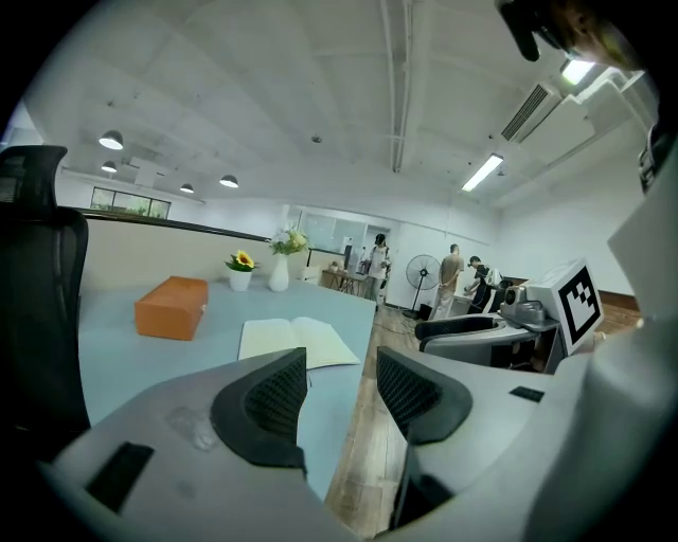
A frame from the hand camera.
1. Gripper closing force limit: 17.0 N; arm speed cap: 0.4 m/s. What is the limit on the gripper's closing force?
17.0 N
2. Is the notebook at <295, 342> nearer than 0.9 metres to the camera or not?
yep
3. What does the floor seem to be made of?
Wood or wood-look planks
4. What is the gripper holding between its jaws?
Nothing
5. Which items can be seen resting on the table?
An orange box, an open notebook, a potted sunflower and a white vase of flowers are on the table.
